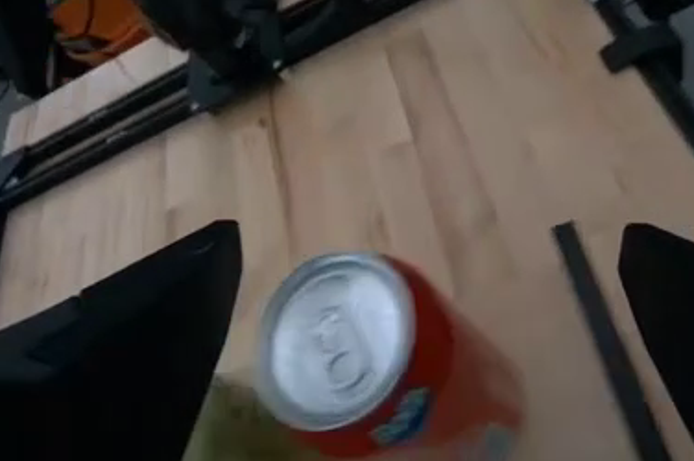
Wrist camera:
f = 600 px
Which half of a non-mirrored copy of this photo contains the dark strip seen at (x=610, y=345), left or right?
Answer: right
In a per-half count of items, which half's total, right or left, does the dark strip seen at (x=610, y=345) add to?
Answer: right
